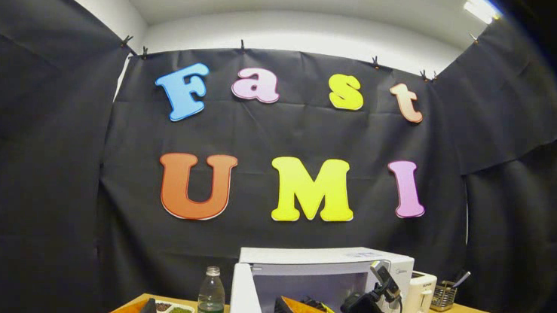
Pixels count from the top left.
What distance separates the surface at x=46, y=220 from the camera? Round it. 45 cm.
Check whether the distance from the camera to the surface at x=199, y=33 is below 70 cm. No.
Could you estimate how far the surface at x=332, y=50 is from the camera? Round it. 142 cm.
